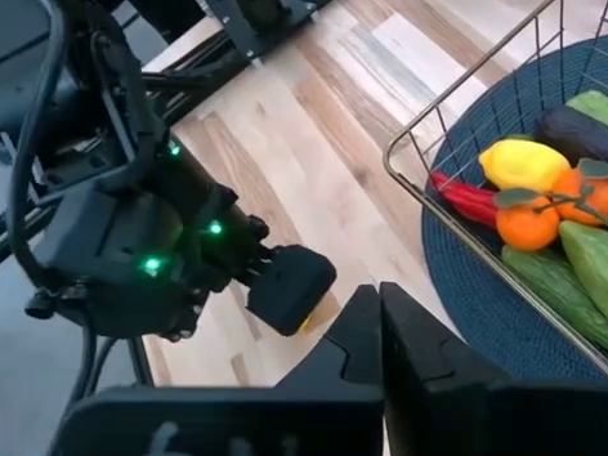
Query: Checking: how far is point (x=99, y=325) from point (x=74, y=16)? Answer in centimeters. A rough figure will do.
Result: 16 cm
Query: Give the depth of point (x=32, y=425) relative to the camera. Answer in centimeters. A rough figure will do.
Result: 194 cm
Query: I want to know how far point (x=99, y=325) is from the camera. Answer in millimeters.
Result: 234 mm
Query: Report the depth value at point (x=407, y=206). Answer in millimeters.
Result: 433 mm
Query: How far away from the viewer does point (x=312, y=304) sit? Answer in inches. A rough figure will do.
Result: 11 in
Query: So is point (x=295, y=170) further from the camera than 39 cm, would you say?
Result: Yes
